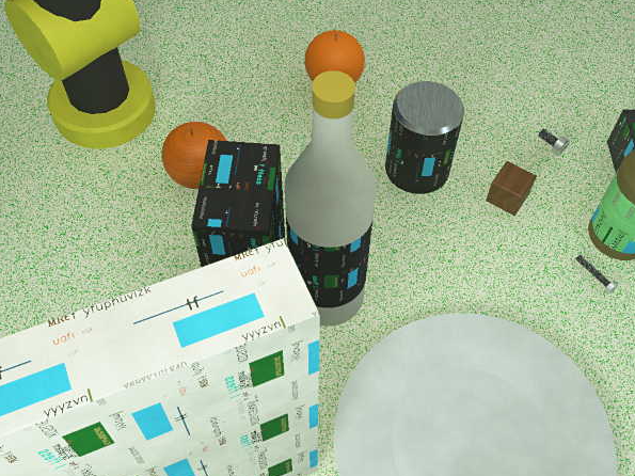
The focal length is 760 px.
Calculate the distance from the box near (238, 200) to the bolt near (598, 274).
[1] 0.231 m
[2] 0.656 m
[3] 0.138 m
[4] 0.390 m
=> 4
Looking at this photo, what's the depth of the bolt near (598, 274)?
[1] 3.850 m
[2] 0.784 m
[3] 1.333 m
[4] 2.265 m
=> 2
i need the depth for point (539, 90)
[1] 0.515 m
[2] 1.713 m
[3] 0.939 m
[4] 3.124 m
=> 3
Say whether the box near (238, 200) sits closer to the lens than point (270, 422) does.
[1] No
[2] Yes
=> 1
